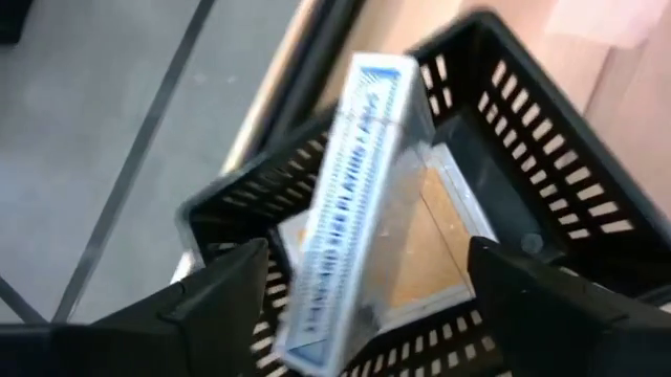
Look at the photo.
**Question:** The surface at (x=263, y=195) vs the surface at (x=213, y=81): is the first one nearer the camera?
**Answer:** yes

**Question:** Depth estimate for the surface at (x=51, y=159), please. Report lengths in meters. Use a full sentence.
**Answer:** From the viewpoint of this photo, the surface at (x=51, y=159) is 1.42 m away.

**Question:** Which has the larger distance to the camera, the surface at (x=178, y=314) or the surface at (x=50, y=303)? Use a full sentence.
**Answer:** Checking the surface at (x=178, y=314) against the surface at (x=50, y=303), the farther from the camera turns out to be the surface at (x=50, y=303).

**Question:** How far back is the surface at (x=22, y=200) relative to the surface at (x=497, y=22), as seen by the camera? Report lengths in meters. Use a full sentence.
**Answer:** Relative to the camera, the surface at (x=22, y=200) is deeper than the surface at (x=497, y=22) by 1.33 m.

